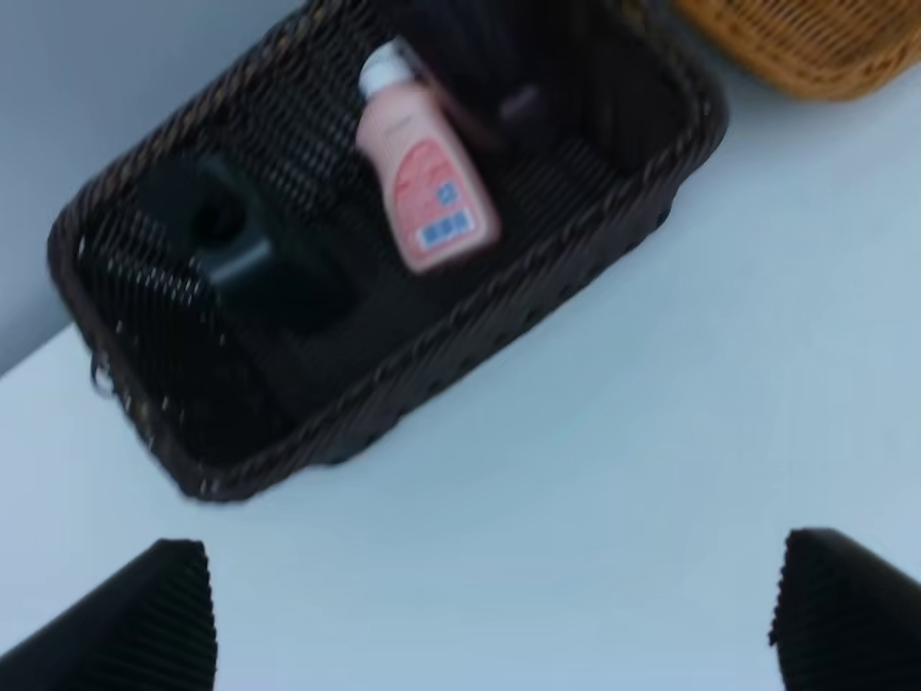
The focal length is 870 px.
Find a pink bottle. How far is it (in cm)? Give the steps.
Location: (425, 180)
Endpoints: (368, 64), (460, 257)
Span in the image = √((460 - 368)² + (257 - 64)²) = 214 px
True span ≈ 11.0 cm
Distance from the camera = focal length × true span / span in the image = 870 × 11.0 / 214 = 44.7 cm
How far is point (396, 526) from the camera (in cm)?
45.9
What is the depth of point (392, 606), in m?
0.450
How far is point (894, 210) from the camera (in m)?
0.428
